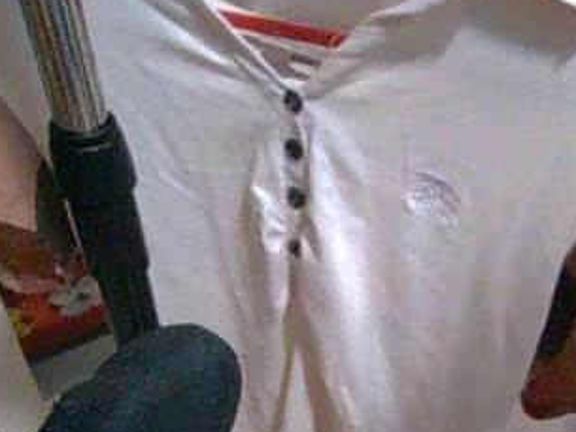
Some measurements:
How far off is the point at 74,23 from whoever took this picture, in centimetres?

29.3

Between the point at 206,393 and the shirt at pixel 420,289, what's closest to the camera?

point at 206,393

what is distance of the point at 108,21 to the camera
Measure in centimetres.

36.6

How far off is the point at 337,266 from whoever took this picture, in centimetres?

40.7

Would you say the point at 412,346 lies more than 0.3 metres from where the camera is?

Yep

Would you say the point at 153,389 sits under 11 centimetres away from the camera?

Yep

